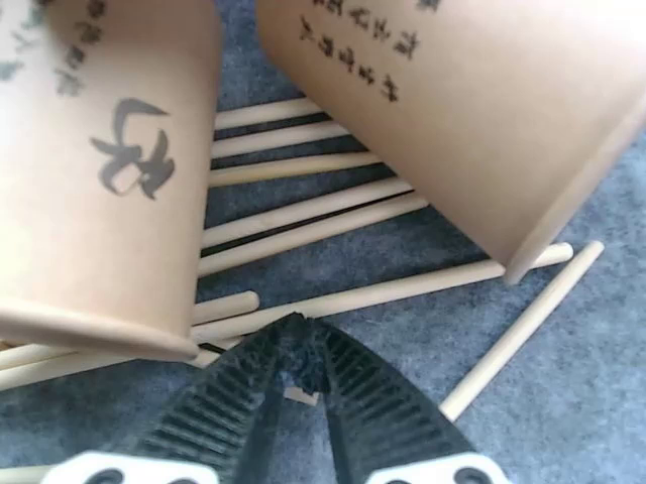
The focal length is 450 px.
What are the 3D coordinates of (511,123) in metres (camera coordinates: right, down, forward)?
(0.030, -0.020, 0.077)

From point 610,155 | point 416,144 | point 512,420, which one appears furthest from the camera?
point 512,420

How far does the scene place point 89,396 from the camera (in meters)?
0.14

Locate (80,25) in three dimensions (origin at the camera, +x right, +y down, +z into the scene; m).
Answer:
(-0.046, -0.039, 0.082)

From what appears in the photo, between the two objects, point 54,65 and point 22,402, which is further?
point 22,402

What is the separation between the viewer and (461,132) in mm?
83

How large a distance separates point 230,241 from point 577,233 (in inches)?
4.10

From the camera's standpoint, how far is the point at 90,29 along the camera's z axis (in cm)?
8.4

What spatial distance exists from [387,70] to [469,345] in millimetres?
83

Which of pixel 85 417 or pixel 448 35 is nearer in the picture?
pixel 448 35

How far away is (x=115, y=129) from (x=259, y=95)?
7.1cm

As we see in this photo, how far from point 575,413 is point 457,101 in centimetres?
9.9

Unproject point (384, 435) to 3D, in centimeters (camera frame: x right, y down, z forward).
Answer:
(0.9, 3.5, 8.3)

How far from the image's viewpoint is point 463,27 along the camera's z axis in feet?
0.25

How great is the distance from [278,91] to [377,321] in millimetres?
80

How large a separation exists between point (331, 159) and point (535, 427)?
0.10m

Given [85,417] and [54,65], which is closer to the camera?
[54,65]

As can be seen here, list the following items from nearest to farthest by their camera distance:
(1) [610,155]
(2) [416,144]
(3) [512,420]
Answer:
(1) [610,155] < (2) [416,144] < (3) [512,420]

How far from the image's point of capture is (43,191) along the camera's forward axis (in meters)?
0.07

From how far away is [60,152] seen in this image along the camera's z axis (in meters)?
0.08

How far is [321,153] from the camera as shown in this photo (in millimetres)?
144

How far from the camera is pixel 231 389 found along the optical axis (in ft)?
0.31

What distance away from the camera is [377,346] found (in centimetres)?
13.5
